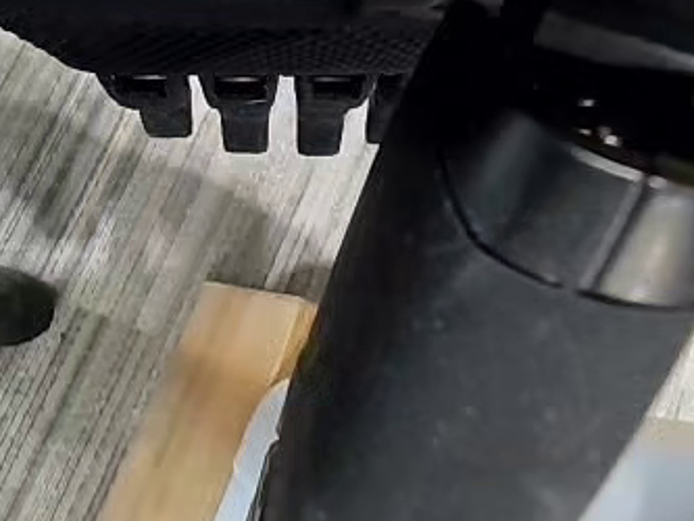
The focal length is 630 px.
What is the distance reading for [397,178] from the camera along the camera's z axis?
0.066 meters

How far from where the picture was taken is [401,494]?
76mm

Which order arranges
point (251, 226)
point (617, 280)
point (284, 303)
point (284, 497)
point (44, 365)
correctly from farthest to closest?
point (251, 226), point (44, 365), point (284, 303), point (284, 497), point (617, 280)

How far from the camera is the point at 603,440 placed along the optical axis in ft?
0.252

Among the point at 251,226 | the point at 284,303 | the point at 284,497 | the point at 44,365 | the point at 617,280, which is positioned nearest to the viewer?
the point at 617,280

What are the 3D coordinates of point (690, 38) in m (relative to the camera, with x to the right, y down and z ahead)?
(0.030, -0.020, 0.057)

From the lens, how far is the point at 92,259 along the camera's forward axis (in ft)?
1.761

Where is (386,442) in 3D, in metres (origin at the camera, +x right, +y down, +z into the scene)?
(0.004, 0.020, 0.073)

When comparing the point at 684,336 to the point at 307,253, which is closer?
the point at 684,336

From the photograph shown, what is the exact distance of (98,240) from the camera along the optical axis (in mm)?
538

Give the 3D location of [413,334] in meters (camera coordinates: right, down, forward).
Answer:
(0.007, 0.007, 0.067)

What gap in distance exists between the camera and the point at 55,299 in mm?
525

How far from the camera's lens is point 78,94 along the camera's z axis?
0.523m

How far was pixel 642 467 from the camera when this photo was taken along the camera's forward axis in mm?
190

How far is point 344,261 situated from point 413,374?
0.015 metres

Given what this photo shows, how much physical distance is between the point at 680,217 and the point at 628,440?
3.2cm

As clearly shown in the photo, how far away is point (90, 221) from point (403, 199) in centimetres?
52.2

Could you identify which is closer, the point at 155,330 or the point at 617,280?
the point at 617,280

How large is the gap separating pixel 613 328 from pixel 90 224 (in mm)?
531

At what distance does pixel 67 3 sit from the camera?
6.2 centimetres

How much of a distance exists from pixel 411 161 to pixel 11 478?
22.42 inches

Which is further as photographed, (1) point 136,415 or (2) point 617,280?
(1) point 136,415

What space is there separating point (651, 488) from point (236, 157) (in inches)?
18.67
